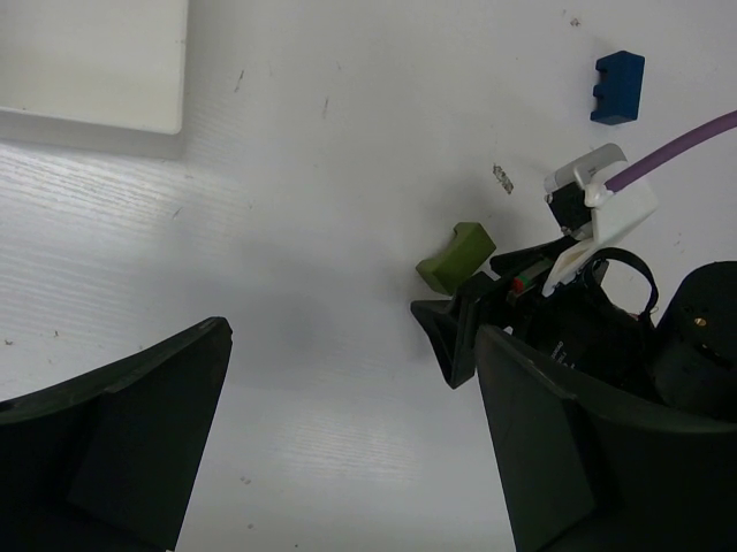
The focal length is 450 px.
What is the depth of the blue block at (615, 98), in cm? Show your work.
Real size: about 6.6 cm
Edge pixels: (613, 125), (621, 51)
Size in pixels = sqrt((621 - 613)^2 + (125 - 51)^2) = 74 px
Distance from the camera = focal length * real size / size in pixels = 450 * 6.6 / 74 = 40.1 cm
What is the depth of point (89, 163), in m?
0.288
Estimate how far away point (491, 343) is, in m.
0.131
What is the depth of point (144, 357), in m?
0.107
